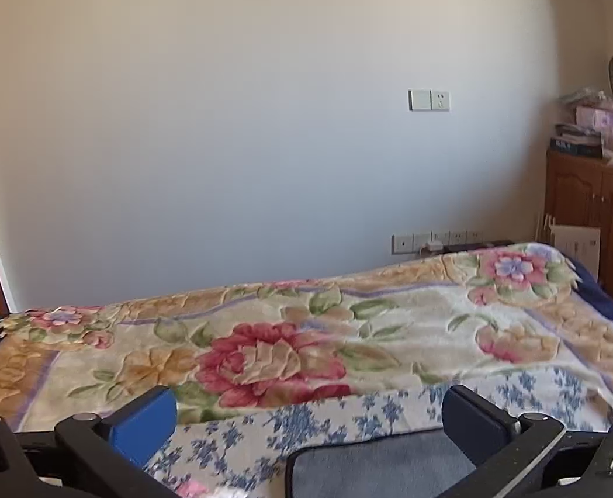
Q1. distance camera the point at 183,94
(in metres) Number only.
A1. 1.52

Q2. How far is the point at 56,71 from where the picture was taken? (in metres) Number only.
A2. 1.41

Q3. What's the length of the vector from the point at 55,237 to the point at 364,111? (in metres) Number only.
A3. 1.36

Q4. Give the depth of the point at 349,141 relative to the camera. (in metres) Number only.
A4. 1.65

Q5. Work out how far the point at 364,111 is from the camera's viewpoint. (in metres) Number only.
A5. 1.62

Q6. Compute the depth of the point at 180,253 in camera coordinates. (in metres) Number only.
A6. 1.71

Q7. In three-dimensional space, how far apart are the point at 183,94 and the point at 56,71? (in metres) Number only.
A7. 0.55

Q8. what's the real distance the point at 55,186 to the point at 180,253
(in metres) Number only.
A8. 0.61

